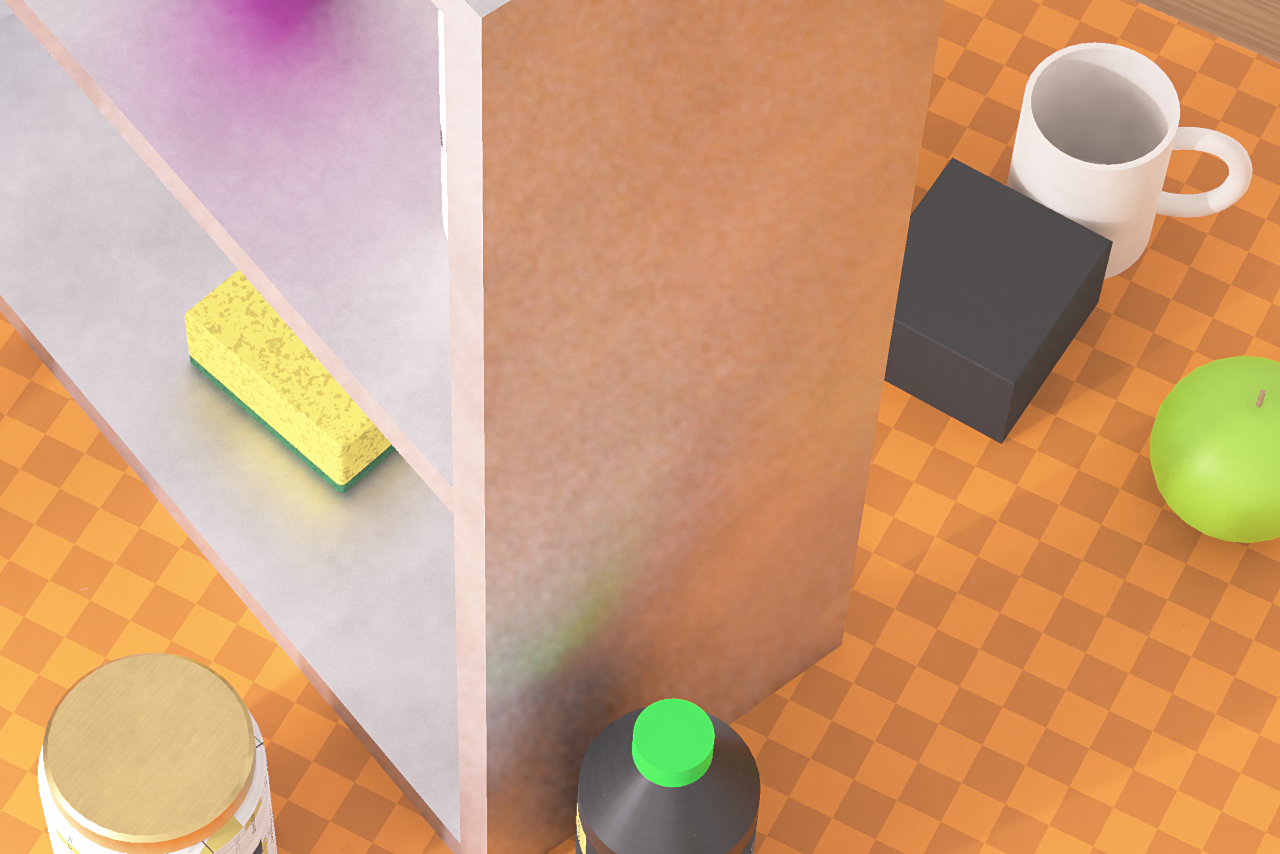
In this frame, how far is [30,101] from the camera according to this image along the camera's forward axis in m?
1.750

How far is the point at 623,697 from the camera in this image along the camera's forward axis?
152.1cm

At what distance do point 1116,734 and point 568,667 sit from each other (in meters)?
0.279

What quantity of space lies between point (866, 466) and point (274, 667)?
0.908 ft

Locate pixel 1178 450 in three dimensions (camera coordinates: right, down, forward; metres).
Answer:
(0.222, 0.010, 1.632)

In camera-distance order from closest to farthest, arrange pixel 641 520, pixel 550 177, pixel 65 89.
1. pixel 550 177
2. pixel 641 520
3. pixel 65 89

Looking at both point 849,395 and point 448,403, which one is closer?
point 448,403

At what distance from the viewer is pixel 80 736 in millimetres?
1470

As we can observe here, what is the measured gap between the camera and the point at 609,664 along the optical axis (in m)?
1.487

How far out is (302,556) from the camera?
1637 millimetres

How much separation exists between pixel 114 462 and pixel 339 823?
0.195m

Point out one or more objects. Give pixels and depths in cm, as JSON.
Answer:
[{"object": "jar", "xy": [155, 763], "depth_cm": 146.5}, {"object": "mug", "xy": [1112, 127], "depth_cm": 174.2}]

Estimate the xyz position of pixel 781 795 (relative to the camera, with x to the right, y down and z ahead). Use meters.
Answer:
(0.057, 0.150, 1.607)

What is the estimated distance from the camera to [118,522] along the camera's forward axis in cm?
166.2

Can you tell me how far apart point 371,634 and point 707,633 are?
0.162 meters

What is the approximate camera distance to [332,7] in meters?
1.430

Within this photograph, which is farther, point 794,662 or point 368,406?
point 794,662

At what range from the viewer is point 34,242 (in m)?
1.712
